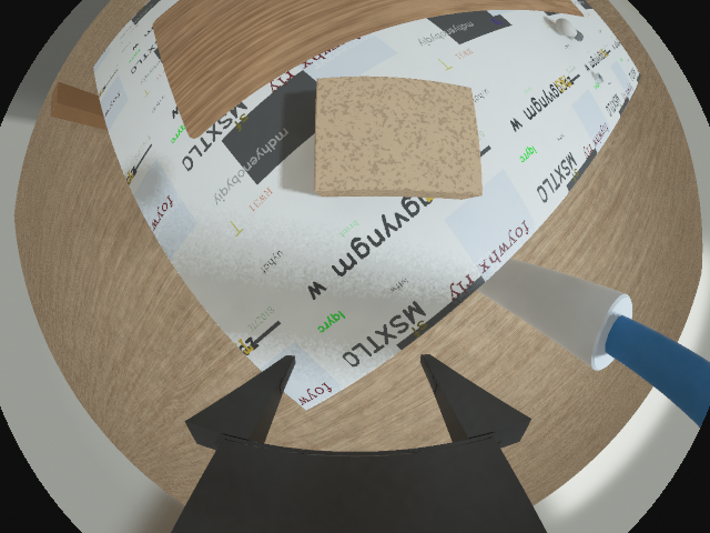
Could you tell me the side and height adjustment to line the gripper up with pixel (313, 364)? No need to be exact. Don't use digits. left by three centimetres; down by two centimetres
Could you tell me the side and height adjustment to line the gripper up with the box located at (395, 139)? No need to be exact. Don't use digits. right by two centimetres; up by twelve centimetres
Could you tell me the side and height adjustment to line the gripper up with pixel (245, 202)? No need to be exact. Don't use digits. left by seven centimetres; up by nine centimetres
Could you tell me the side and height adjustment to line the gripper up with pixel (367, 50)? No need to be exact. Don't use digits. right by one centimetre; up by twenty-one centimetres
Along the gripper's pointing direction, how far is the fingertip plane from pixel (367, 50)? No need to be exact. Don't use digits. two centimetres
